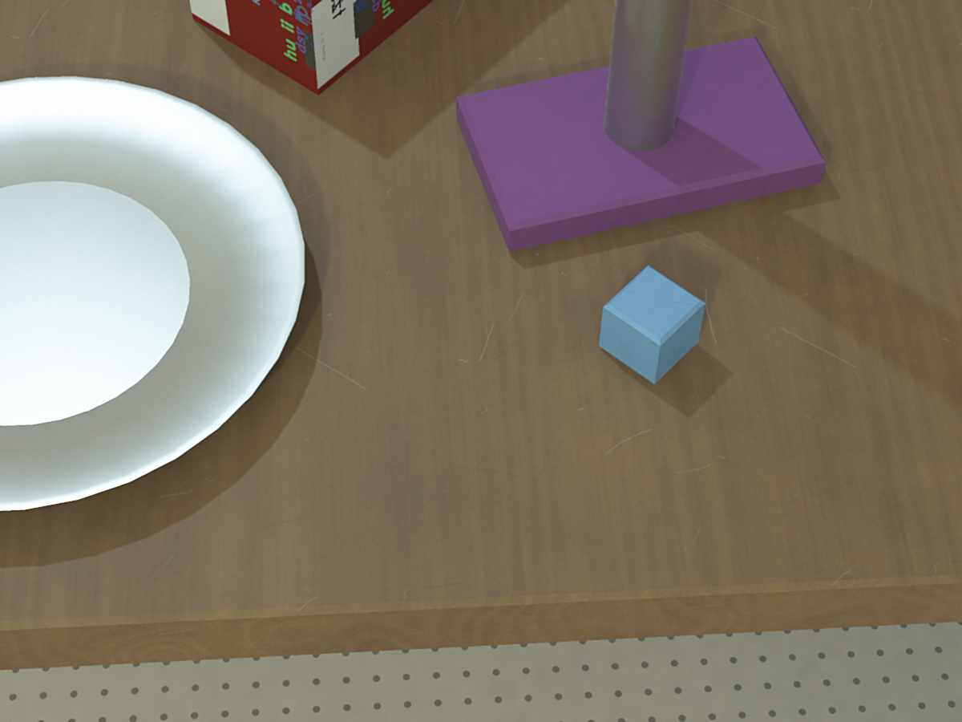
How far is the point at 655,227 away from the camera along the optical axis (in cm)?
63.4

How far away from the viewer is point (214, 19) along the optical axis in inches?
26.92

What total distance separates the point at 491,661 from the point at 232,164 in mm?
656

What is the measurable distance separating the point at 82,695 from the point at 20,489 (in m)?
0.689

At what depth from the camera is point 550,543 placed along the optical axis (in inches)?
21.88

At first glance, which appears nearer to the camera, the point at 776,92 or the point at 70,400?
the point at 70,400

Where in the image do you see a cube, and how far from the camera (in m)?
[651,324], 0.577 m

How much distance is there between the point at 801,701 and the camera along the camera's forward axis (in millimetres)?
1202

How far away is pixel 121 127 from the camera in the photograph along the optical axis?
643 mm

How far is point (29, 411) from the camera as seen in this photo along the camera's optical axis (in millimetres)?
578

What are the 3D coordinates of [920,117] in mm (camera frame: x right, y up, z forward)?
(166, 92, 668)

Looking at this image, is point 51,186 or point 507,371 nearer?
point 507,371

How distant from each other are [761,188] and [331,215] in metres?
0.155

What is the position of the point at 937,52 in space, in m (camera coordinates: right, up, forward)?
(0.178, 0.120, 0.689)

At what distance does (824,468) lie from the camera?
1.882ft

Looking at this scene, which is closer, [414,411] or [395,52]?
[414,411]

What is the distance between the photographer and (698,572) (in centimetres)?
55.0

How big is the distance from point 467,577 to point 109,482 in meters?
0.115
